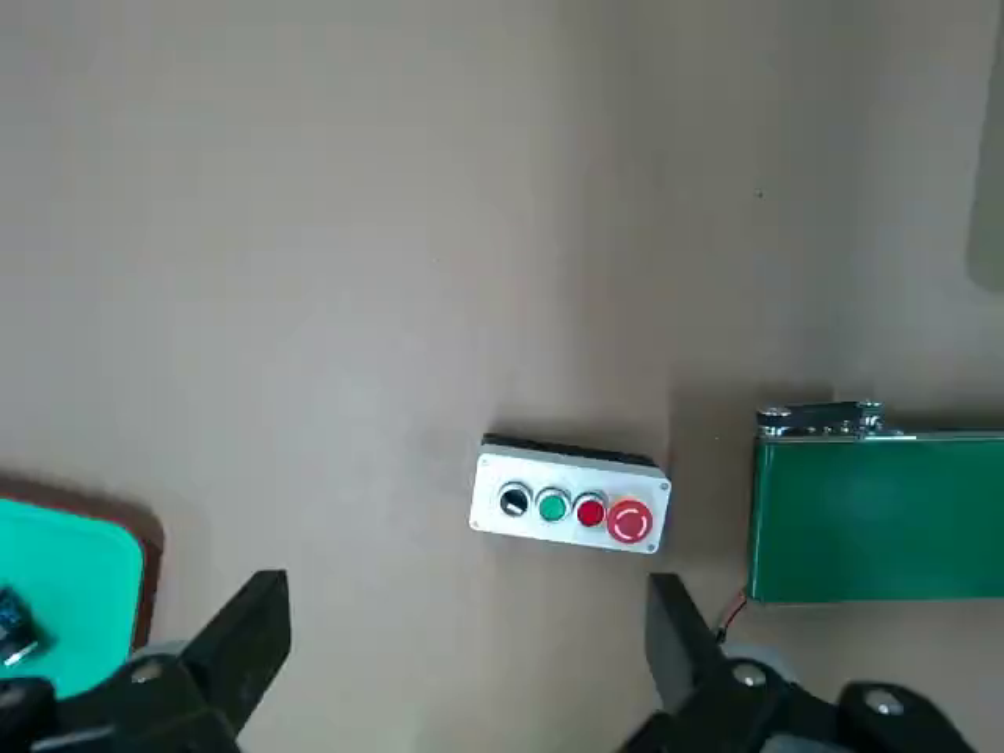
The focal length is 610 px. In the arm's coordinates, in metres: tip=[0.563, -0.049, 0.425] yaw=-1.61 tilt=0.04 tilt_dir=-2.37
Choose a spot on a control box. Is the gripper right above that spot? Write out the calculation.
Control box: at (568, 504)
Where the gripper would land: (490, 369)
Offset right in the picture ≈ 0.066 m
Offset up in the picture ≈ -0.107 m
Picture right, in the arm's axes = (cos(yaw), sin(yaw)) = (cos(-1.61), sin(-1.61)) = (-0.039, -0.999)
Picture up, in the arm's axes = (-sin(yaw), cos(yaw)) = (0.999, -0.039)
Move = offset right × picture right + offset up × picture up = 0.066 × (-0.039, -0.999) + (-0.107) × (0.999, -0.039) = (-0.109, -0.062) m
Target = tip + move = (0.563, -0.049) + (-0.109, -0.062) = (0.454, -0.111) m
Length of the move = √((-0.109)² + (-0.062)²) = 0.125 m
Lined up (within 0.02 m)? 0.125 ≥ 0.02, so no
